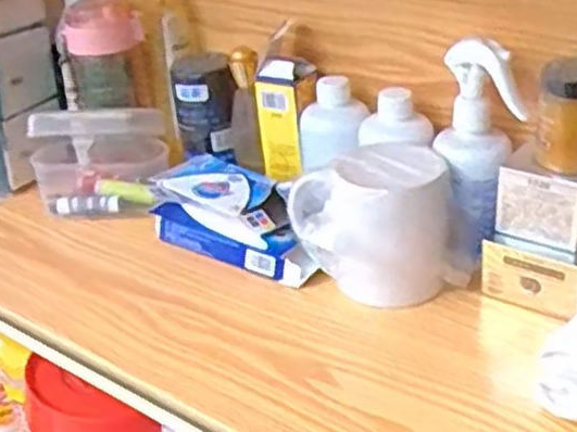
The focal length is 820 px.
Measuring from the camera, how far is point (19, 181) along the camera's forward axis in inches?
31.69

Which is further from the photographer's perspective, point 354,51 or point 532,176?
point 354,51

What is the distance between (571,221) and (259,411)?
241 mm

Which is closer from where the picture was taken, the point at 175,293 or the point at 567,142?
the point at 567,142

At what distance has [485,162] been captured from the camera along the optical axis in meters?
0.583

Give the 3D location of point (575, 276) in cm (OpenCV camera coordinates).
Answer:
(19.1, 4.0, 54.0)

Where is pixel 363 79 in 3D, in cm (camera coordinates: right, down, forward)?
(6.1, -11.2, 67.0)

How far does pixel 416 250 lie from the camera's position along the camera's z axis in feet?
1.885

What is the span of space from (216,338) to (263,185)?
0.159m

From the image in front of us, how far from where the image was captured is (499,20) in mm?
574

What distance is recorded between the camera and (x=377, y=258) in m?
0.569

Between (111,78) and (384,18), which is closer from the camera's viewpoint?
(384,18)

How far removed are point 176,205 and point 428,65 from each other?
0.799 ft

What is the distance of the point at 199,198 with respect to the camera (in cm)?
66.0

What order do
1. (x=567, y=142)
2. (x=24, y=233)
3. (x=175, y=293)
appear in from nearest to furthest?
(x=567, y=142) → (x=175, y=293) → (x=24, y=233)

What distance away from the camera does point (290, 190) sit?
620 millimetres

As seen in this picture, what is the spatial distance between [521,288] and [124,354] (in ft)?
0.916

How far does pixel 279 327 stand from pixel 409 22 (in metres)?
0.249

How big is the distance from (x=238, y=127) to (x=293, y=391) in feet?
1.006

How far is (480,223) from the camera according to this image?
595 millimetres

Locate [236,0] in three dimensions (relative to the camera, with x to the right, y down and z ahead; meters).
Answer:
(-0.048, -0.200, 0.761)

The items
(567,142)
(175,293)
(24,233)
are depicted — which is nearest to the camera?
(567,142)

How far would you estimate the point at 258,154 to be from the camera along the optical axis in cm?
73.6
